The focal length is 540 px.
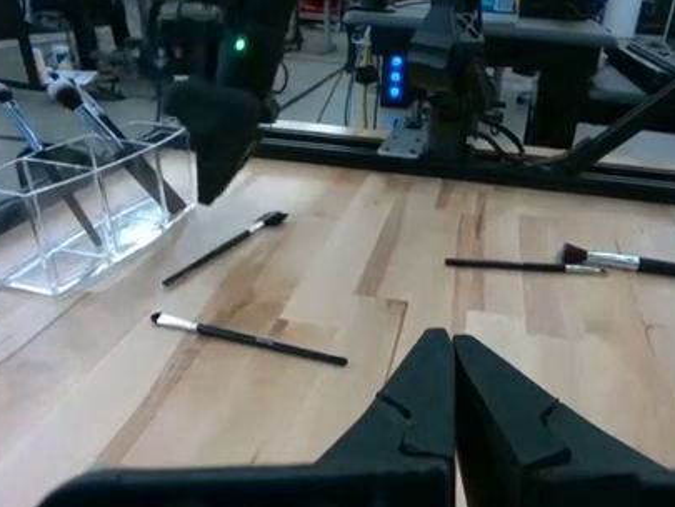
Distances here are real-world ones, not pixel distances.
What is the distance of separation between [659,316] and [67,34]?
437.8 cm

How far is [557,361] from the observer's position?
34.2 centimetres

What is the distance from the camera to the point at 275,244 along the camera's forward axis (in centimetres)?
48.6

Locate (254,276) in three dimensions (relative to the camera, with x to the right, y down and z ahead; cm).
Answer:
(-6.4, 1.8, 43.9)

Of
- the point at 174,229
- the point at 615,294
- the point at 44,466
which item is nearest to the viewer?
the point at 44,466

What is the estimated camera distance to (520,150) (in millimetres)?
643

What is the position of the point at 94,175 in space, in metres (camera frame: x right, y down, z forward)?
(-0.183, -0.059, 0.437)

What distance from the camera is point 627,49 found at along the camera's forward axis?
39.46 inches

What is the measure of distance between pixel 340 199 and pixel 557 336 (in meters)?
0.287

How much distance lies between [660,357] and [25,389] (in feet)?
1.302

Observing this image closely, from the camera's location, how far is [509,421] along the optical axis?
6.7 cm

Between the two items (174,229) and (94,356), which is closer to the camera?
(94,356)

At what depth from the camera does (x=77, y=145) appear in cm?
47.9

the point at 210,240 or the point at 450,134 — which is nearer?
the point at 210,240

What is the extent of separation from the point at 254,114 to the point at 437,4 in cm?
27.0

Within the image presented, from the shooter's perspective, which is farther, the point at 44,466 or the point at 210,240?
the point at 210,240

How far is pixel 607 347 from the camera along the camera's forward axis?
0.354 m

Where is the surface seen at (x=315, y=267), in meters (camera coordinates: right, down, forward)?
(-0.017, 0.012, 0.450)

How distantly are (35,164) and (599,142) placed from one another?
55.5 cm

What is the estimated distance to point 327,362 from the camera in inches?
13.53

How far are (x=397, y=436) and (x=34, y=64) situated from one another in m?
4.553

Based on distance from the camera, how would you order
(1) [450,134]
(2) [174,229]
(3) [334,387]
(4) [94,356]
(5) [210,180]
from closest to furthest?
(3) [334,387]
(4) [94,356]
(5) [210,180]
(2) [174,229]
(1) [450,134]

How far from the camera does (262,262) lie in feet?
1.504
